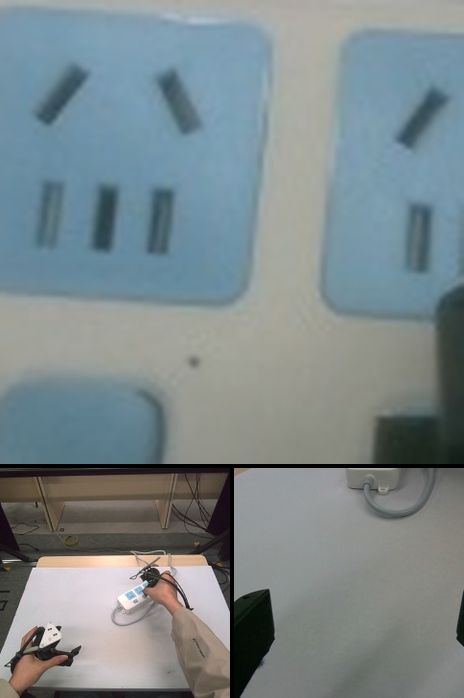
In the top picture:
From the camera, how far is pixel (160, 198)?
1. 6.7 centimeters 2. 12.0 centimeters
2.
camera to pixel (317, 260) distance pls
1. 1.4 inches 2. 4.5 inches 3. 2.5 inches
2.
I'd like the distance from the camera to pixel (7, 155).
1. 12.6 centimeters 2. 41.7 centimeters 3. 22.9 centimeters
1.
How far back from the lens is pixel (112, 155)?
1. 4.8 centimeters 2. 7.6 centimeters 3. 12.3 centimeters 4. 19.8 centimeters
3.
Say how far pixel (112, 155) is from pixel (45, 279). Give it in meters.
0.016 meters
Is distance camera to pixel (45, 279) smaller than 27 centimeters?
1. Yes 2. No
1.
